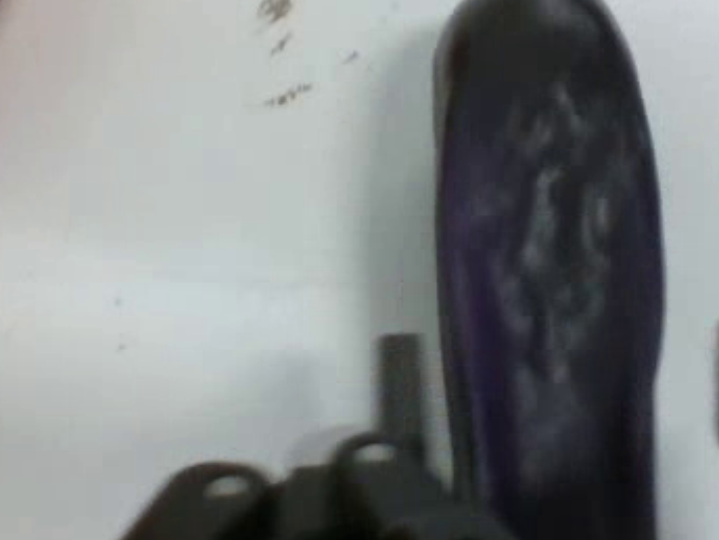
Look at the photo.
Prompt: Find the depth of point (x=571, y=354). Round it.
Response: 22 centimeters

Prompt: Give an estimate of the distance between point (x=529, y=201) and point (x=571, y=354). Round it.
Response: 3 centimeters

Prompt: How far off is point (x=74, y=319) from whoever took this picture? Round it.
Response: 24 centimeters

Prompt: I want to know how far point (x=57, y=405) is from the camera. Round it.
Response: 24 centimeters

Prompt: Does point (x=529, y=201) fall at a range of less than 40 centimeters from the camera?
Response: Yes

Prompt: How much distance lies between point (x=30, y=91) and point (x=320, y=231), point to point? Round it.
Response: 6 centimeters

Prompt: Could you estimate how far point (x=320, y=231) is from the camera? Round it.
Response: 25 centimeters

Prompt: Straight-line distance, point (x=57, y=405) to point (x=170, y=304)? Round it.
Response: 3 centimeters

